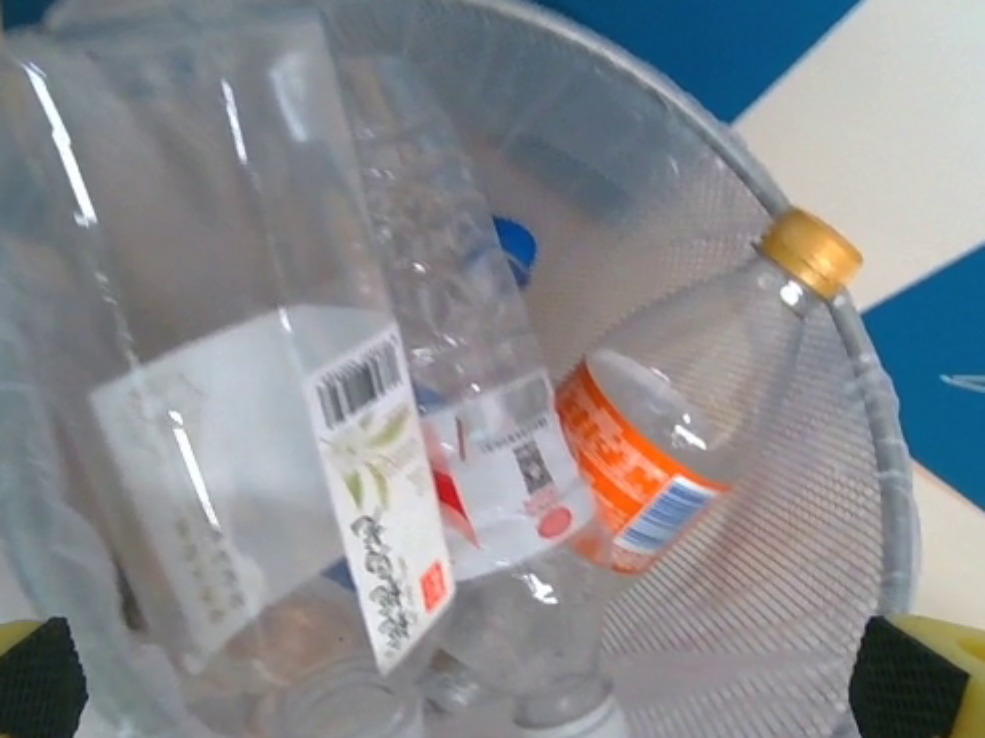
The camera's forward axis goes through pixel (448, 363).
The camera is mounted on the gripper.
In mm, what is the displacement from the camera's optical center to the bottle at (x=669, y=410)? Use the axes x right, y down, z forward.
(74, 15, 264)

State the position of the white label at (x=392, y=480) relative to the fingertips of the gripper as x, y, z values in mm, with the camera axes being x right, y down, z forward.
(-15, -7, 94)

